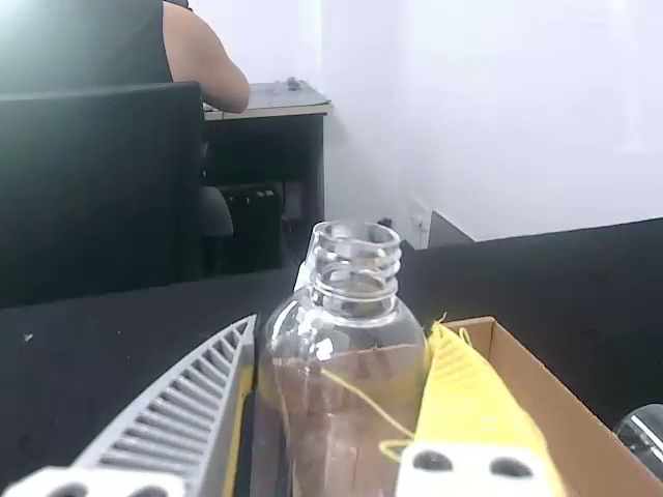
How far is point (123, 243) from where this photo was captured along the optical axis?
0.696m

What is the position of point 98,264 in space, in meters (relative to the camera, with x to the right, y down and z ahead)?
(-0.325, 0.033, 0.696)

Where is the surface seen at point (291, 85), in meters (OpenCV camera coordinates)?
(-0.108, -0.608, 1.825)

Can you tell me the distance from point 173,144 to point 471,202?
821 mm

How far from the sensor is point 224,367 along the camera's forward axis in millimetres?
101

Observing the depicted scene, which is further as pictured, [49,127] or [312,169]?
[312,169]

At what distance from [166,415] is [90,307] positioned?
449 mm

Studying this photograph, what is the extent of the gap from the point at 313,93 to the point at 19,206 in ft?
4.159

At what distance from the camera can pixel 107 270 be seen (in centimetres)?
70.4

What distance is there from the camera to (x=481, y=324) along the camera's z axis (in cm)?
31.9

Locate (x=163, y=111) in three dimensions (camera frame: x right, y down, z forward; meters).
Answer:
(-0.213, -0.178, 0.642)

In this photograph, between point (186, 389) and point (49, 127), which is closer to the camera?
point (186, 389)

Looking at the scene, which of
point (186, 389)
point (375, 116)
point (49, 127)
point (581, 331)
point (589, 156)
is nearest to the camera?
point (186, 389)

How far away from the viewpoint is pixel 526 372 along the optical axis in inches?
11.71

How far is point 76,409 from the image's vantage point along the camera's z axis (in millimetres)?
352

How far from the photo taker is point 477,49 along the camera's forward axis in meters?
1.151

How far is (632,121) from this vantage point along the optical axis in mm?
789

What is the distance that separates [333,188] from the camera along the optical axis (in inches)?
71.12

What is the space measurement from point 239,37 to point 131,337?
1615 mm

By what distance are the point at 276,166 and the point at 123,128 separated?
1.029 metres

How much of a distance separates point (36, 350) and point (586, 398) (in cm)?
45.6

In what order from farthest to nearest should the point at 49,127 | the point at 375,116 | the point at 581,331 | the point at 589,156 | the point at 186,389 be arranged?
1. the point at 375,116
2. the point at 589,156
3. the point at 49,127
4. the point at 581,331
5. the point at 186,389

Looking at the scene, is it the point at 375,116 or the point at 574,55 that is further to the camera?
the point at 375,116
